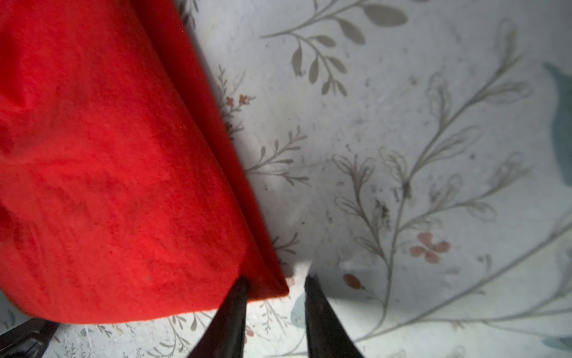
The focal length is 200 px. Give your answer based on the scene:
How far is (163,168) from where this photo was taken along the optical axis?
0.086 meters

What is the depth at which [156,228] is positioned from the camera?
0.307 ft

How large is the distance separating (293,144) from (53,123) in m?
0.115

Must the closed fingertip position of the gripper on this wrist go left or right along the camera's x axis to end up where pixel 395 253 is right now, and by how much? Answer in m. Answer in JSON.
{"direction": "right", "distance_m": 0.050}

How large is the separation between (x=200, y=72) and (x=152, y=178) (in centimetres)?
4.8

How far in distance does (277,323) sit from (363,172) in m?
0.088

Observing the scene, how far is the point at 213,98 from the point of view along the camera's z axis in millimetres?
89

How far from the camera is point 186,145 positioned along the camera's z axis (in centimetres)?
8.3

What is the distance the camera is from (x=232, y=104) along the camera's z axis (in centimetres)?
9.0

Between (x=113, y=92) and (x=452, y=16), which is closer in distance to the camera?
(x=452, y=16)

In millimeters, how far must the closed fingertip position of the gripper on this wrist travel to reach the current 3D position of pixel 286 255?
15

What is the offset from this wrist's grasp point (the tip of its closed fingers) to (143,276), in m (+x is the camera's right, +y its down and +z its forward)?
(-0.067, -0.001, 0.009)

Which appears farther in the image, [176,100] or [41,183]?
[41,183]

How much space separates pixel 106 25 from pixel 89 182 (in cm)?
7.0

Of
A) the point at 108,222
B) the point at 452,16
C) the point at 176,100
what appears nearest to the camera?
the point at 452,16

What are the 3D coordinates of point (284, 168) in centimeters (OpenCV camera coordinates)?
(0.4, -0.2, 8.9)

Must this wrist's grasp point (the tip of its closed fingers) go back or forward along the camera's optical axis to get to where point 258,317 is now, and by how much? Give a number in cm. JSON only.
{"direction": "forward", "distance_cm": 1.8}

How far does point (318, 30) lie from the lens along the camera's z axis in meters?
0.073

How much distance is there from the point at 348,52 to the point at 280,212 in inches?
2.60

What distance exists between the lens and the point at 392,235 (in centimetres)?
8.0

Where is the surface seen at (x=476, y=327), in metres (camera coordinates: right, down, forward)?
(0.077, 0.055, 0.077)

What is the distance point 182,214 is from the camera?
89 millimetres

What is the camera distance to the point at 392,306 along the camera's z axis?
0.282 feet

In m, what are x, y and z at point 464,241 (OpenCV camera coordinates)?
(0.068, 0.023, 0.072)

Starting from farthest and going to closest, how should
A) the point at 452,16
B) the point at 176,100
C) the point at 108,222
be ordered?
the point at 108,222 → the point at 176,100 → the point at 452,16

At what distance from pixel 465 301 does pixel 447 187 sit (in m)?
0.043

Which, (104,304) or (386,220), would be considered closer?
(386,220)
